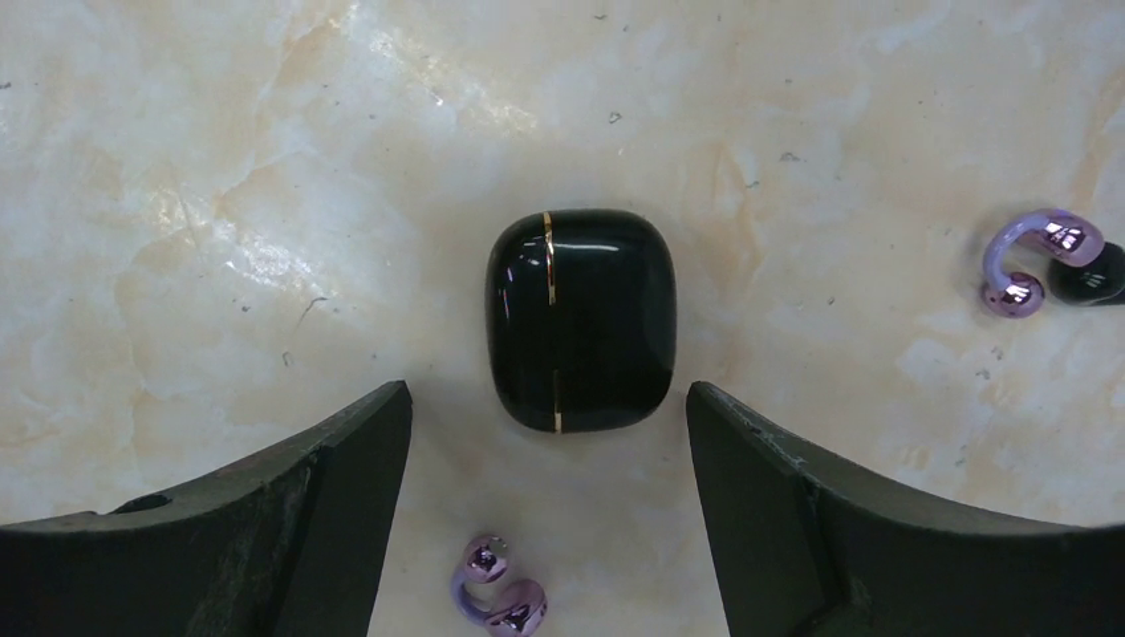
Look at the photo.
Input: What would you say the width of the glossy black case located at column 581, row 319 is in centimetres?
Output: approx. 4.4 cm
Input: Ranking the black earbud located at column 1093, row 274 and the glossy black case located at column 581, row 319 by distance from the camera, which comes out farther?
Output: the black earbud
